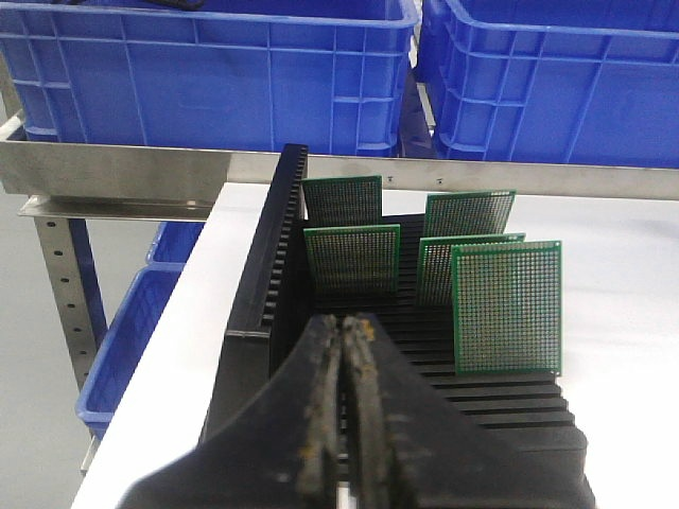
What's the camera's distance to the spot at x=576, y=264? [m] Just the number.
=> 0.471
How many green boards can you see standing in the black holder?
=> I can see five green boards.
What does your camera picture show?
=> It shows green perforated boards standing in a black slotted rack on a white surface, with blue plastic bins behind it.
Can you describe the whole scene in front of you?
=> A black slotted rack stands on a white surface, holding several green perforated circuit boards upright. Behind it, blue plastic bins sit on a metal shelf, and another blue bin is lower down on the left. The dark, blurry jaws of my gripper reach in from the bottom of the view.
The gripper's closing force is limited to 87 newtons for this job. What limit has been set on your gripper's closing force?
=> My gripper's closing force is limited to 87 newtons.
